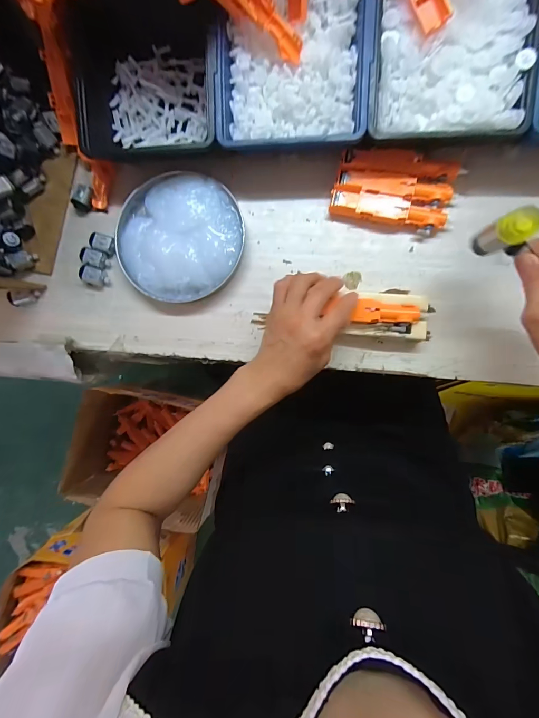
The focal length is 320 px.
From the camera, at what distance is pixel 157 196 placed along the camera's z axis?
0.360 metres

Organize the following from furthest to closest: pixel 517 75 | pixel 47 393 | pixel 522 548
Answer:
pixel 47 393 → pixel 522 548 → pixel 517 75

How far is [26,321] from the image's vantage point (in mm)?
391

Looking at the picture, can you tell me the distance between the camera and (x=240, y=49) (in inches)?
12.27

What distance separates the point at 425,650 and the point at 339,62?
0.537 m

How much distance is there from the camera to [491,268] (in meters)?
0.339

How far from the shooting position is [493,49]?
291mm

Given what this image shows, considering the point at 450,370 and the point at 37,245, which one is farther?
the point at 37,245

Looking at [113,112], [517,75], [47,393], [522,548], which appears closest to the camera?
[517,75]

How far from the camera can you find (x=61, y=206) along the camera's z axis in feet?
1.260

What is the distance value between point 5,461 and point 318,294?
1488 millimetres

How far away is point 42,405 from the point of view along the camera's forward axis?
1.284m

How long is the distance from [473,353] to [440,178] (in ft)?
0.620

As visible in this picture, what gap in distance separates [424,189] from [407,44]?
125 mm

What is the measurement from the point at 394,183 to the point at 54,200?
393 millimetres

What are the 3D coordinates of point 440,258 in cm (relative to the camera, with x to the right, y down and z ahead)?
(18.6, -11.0, 34.7)

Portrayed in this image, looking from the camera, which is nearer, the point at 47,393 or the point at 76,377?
the point at 76,377

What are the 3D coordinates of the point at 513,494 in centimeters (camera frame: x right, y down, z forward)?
(56.7, 31.5, 73.7)

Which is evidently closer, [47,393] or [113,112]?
[113,112]

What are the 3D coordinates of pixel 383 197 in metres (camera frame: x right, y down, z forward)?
(0.119, -0.169, 0.334)

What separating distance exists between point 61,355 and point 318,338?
0.309m

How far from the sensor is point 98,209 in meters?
0.379

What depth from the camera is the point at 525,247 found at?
256 mm
